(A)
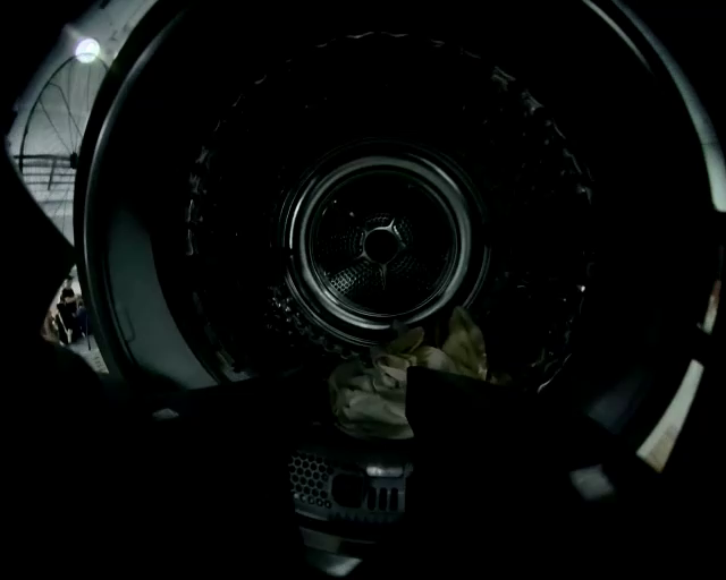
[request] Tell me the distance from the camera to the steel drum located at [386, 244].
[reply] 18.7 inches.
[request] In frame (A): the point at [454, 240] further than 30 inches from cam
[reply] No.
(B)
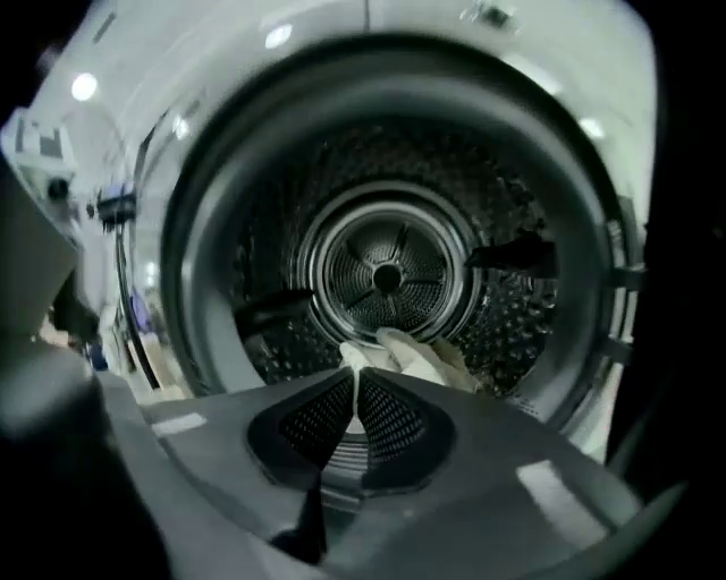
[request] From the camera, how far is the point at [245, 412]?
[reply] 2.0 inches.
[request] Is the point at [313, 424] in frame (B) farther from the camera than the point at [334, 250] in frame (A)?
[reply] No.
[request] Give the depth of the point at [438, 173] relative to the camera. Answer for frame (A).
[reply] 15.6 inches.
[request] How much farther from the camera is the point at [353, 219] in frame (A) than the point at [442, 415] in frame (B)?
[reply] 16.6 inches.
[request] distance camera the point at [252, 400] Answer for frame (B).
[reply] 2.3 inches.
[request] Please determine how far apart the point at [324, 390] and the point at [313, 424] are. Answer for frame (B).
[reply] 0.8 inches.
